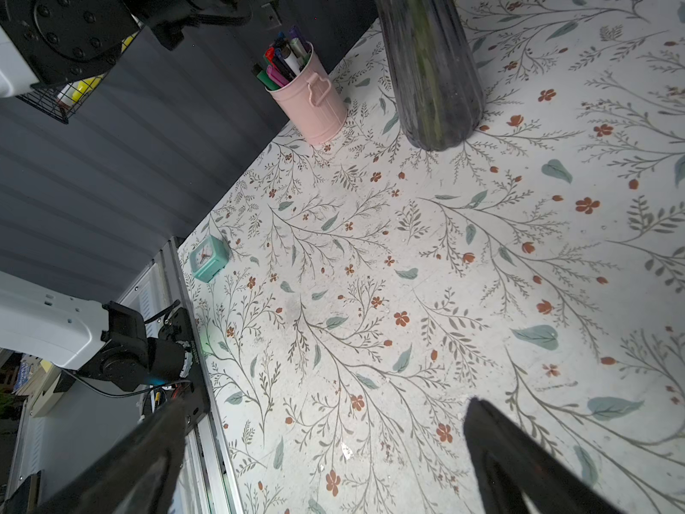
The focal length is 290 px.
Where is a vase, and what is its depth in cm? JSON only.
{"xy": [441, 100], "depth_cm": 32.1}
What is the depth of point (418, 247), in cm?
34.1
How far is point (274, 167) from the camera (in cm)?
56.5
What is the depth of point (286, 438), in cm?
33.2
